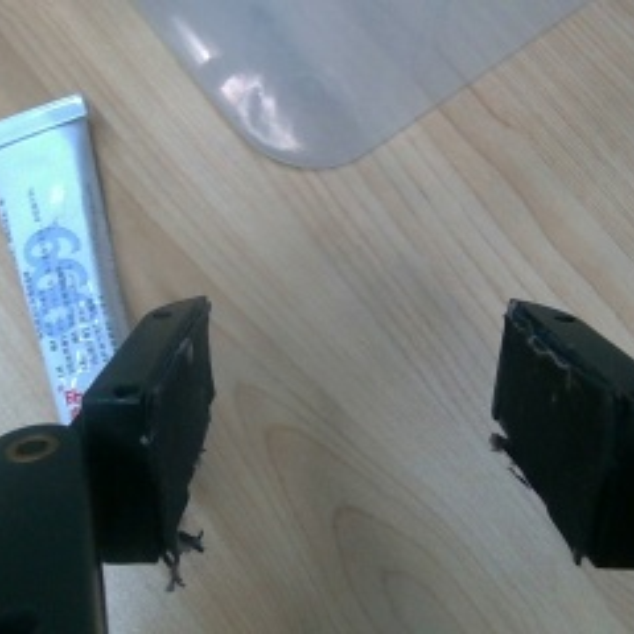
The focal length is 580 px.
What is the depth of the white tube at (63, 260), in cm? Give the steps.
Actual size ≈ 2.5 cm
Opposite edges: (19, 274), (109, 246)
Size in the image = √((109 - 19)² + (274 - 246)²) = 94 px
Distance from the camera = focal length · actual size / size in the image = 580 · 2.5 / 94 = 15.4 cm
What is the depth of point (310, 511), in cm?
15.9
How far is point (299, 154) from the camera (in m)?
0.184
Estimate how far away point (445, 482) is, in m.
0.167
